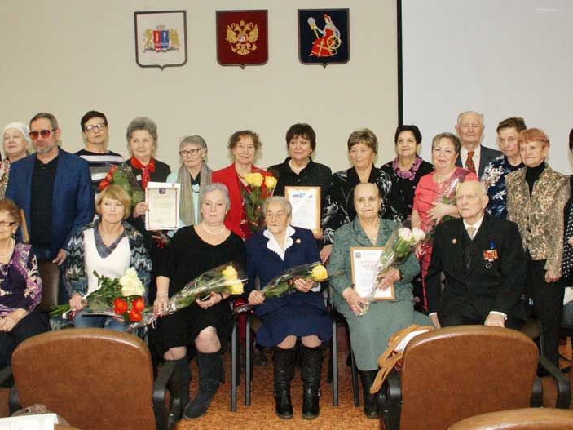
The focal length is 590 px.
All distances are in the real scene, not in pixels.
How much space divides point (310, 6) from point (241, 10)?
81 cm

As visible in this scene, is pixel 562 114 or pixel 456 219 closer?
pixel 456 219

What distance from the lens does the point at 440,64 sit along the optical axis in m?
6.62

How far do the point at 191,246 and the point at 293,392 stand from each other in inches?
49.9

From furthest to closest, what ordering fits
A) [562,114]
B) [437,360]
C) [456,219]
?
[562,114]
[456,219]
[437,360]

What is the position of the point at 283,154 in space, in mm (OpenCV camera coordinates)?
(-39, -733, 7146)

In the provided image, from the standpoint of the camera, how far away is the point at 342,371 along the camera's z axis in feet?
15.1

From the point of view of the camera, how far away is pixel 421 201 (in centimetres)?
422

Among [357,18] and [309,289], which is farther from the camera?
[357,18]

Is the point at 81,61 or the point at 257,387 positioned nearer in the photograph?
the point at 257,387

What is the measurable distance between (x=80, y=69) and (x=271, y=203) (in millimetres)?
4259

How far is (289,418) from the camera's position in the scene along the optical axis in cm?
371

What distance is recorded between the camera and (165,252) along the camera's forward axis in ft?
12.9

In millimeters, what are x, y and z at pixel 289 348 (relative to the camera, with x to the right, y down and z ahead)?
(21, 859, 3776)

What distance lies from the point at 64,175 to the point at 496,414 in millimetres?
3596

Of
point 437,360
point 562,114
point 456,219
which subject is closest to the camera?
point 437,360

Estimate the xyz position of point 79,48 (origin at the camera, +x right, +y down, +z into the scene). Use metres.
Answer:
(-2.46, -1.98, 7.03)

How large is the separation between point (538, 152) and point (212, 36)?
4.31 meters

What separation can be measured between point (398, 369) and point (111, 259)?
203 centimetres

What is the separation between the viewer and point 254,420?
12.1 ft

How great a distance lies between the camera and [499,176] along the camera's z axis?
173 inches

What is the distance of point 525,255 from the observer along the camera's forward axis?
3.60m

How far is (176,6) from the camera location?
22.6 feet
